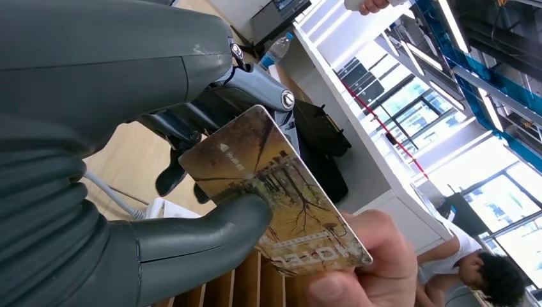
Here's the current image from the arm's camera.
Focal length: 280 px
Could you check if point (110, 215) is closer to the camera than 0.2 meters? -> No
